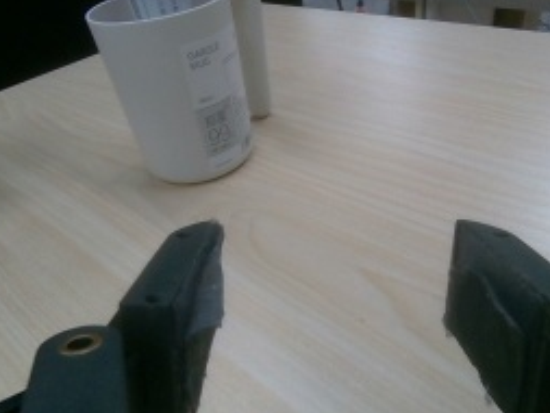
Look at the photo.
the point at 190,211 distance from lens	26.4cm
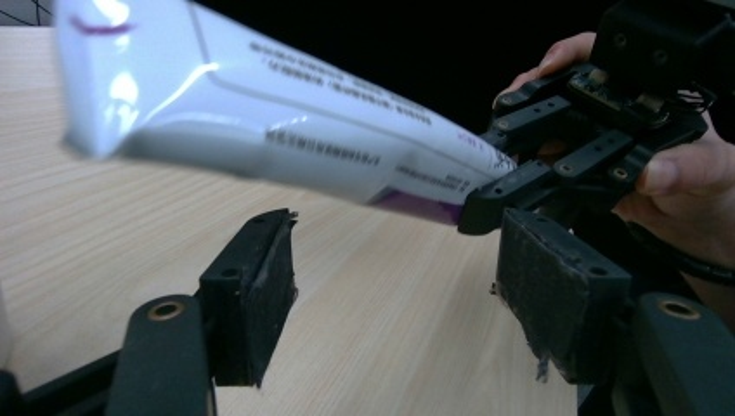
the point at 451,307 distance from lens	28.7cm
